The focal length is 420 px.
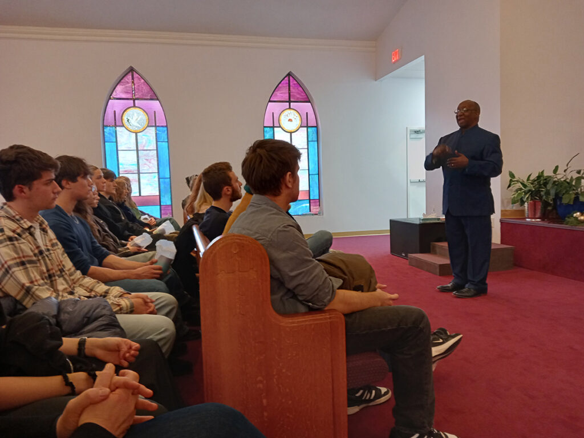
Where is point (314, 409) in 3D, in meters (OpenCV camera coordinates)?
(0.07, 0.59, 1.33)

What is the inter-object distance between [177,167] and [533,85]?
552 centimetres

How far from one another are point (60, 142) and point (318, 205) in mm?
4683

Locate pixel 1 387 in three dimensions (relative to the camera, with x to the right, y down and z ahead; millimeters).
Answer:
(-697, 405, 1020)

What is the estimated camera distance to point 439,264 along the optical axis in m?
4.43

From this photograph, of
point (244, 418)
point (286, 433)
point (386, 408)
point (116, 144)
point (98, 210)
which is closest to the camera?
point (244, 418)

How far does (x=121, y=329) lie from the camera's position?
59.0 inches

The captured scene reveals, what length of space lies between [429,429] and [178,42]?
7426 mm

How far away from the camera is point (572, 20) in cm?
504

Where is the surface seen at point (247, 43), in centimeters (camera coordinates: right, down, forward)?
(-80, -316, 762)

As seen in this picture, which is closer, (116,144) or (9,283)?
(9,283)

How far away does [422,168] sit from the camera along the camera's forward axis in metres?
8.39

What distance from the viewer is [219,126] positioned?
761 cm

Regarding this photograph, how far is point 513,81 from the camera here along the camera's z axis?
4.99 metres

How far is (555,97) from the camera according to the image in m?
5.10

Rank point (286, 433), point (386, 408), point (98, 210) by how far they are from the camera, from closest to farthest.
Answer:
point (286, 433)
point (386, 408)
point (98, 210)

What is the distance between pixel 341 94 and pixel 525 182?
405cm

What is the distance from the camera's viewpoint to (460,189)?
11.6 feet

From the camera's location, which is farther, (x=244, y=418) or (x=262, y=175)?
(x=262, y=175)

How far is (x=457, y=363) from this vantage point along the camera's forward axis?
2275mm

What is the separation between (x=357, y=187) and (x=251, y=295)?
23.5 feet

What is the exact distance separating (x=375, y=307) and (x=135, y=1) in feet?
22.1
